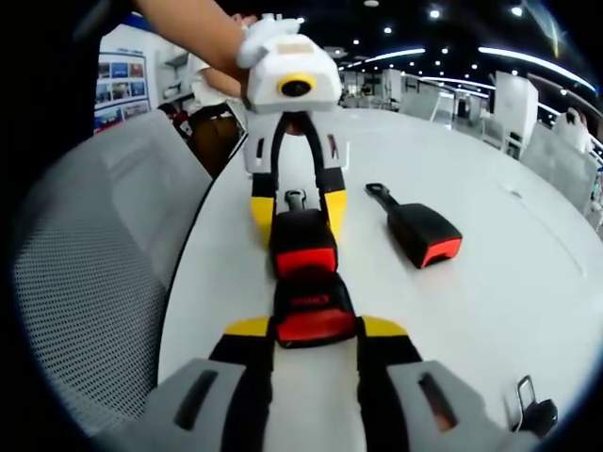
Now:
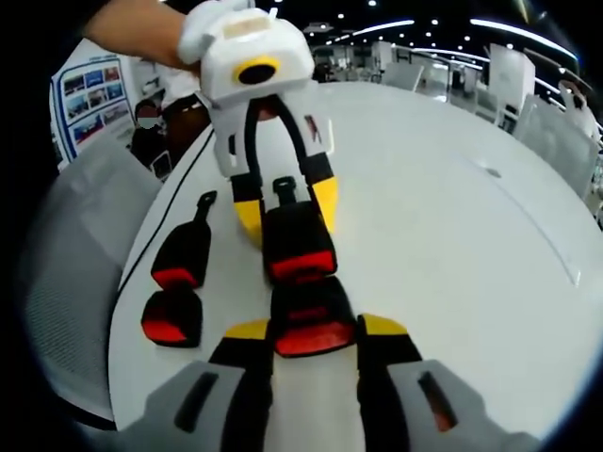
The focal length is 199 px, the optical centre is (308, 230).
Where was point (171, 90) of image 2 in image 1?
[199, 97]
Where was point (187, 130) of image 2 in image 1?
[213, 139]
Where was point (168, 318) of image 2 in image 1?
[333, 303]
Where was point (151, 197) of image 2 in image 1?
[203, 189]
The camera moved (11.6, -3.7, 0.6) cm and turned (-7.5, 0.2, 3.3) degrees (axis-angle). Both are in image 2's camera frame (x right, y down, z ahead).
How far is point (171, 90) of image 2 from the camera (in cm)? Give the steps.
Match in image 1: (199, 97)
Lens distortion: too large to triangulate
Estimated depth ≈ 72.6 cm
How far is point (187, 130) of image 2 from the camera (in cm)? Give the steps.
Match in image 1: (213, 139)
Lens distortion: too large to triangulate
Estimated depth ≈ 86.6 cm
